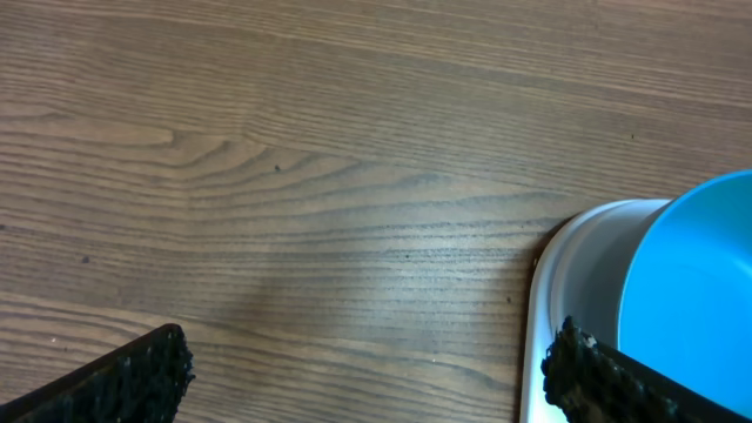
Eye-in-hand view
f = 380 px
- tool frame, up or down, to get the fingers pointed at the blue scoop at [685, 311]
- Down.
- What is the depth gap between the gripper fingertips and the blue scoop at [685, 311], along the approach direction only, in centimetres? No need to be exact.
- Approx. 10 centimetres.
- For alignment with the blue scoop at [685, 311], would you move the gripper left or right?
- Right!
